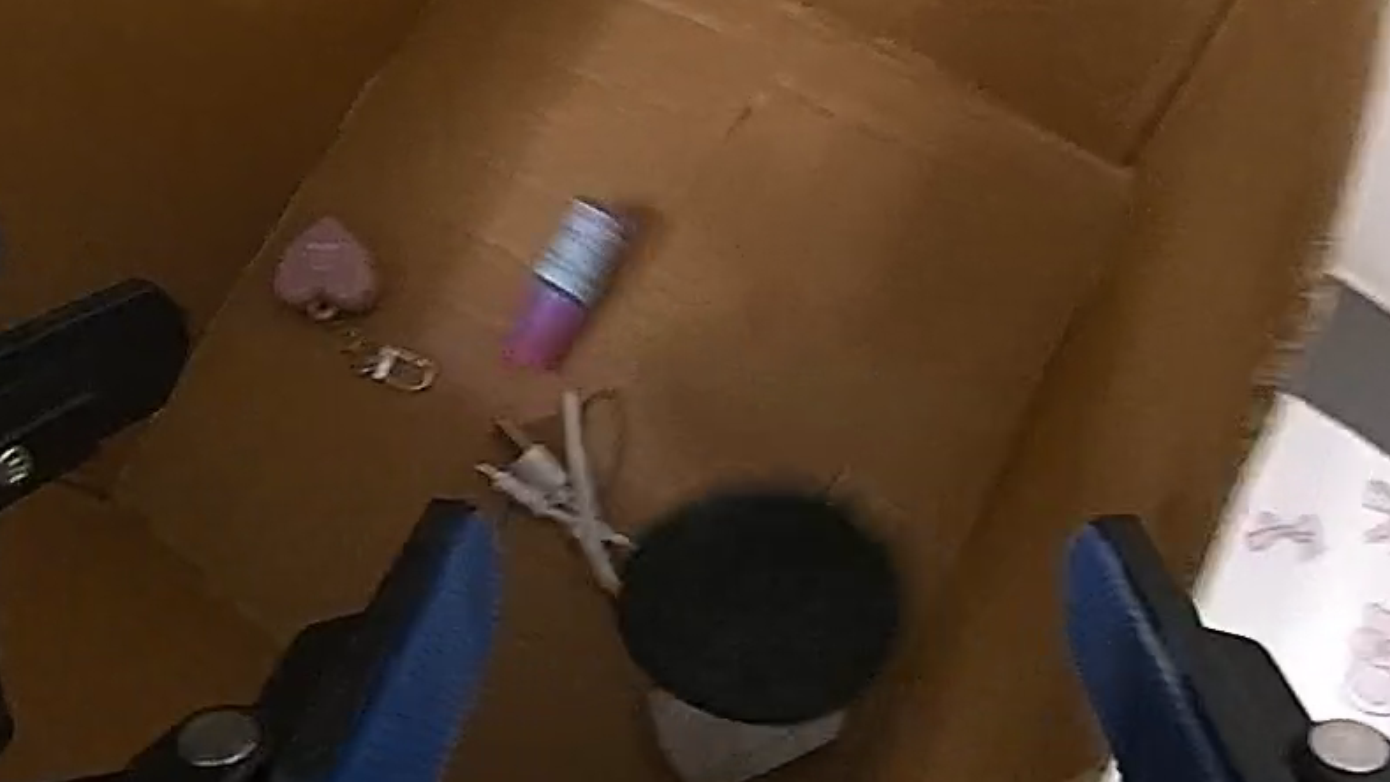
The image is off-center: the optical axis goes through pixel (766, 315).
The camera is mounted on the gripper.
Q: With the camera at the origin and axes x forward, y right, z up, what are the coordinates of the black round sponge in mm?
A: [302, -7, -106]
